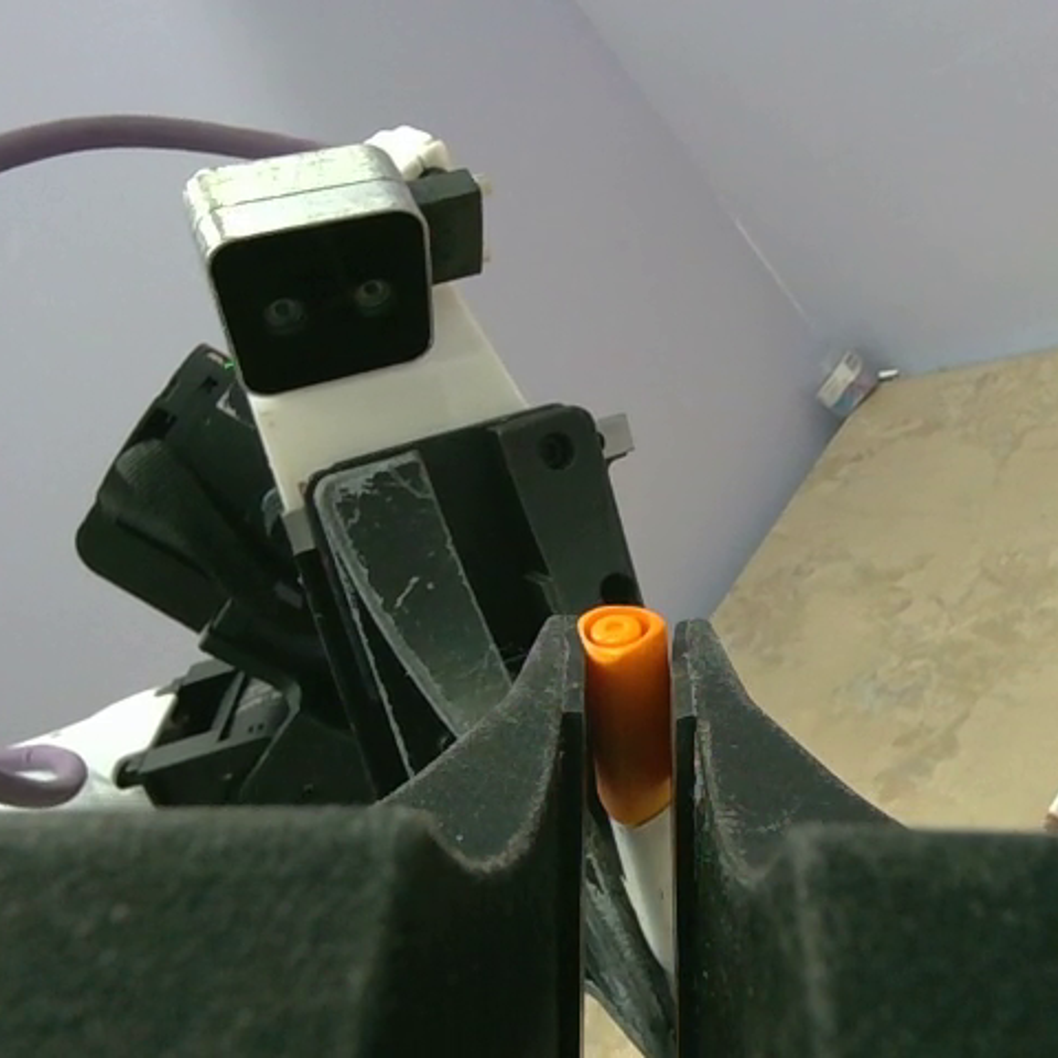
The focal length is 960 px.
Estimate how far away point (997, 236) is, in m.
0.755
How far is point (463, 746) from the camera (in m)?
0.095
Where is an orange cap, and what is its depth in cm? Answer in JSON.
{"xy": [620, 629], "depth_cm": 12.8}
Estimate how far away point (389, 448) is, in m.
0.198
